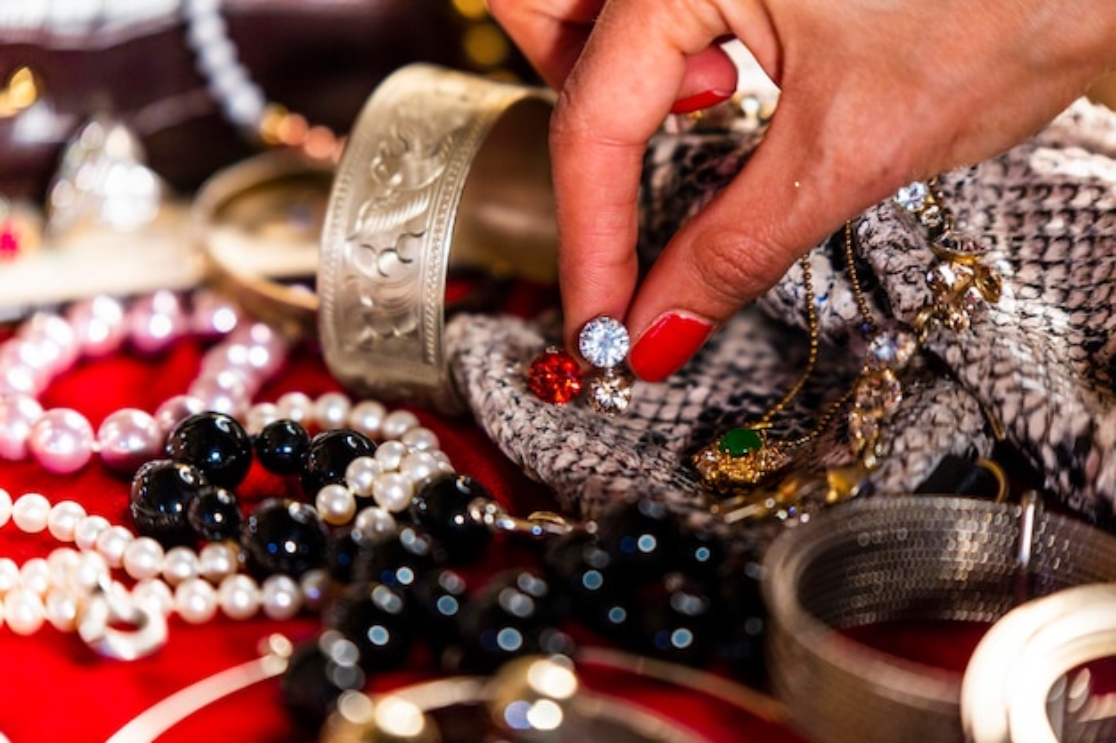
### Measure the gold chain necklace @ (870, 389) to the black faceted bead @ (398, 558), straight line. Give it in millimetres.
95

### Could you estimate how far the gold pendant @ (740, 460) is from the camera (millimetres)?
392

### From the camera, how far is the black beaded necklace @ (446, 567) (millimetres)?
371

